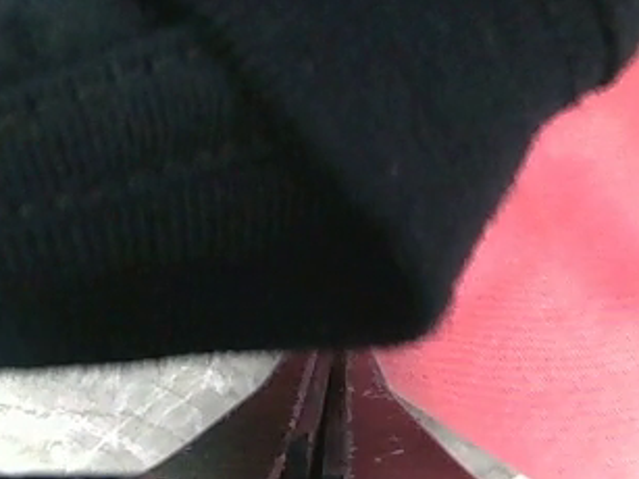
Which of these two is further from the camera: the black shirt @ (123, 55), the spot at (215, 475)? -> Farther: the spot at (215, 475)
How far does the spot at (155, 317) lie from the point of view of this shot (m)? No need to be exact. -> 0.06m, roughly.
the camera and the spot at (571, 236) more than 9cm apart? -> yes
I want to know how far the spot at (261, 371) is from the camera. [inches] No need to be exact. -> The camera is 6in from the spot at (261, 371).
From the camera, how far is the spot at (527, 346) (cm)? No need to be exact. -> 15cm or so.
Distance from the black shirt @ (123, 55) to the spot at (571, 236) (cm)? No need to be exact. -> Straight line: 12cm.
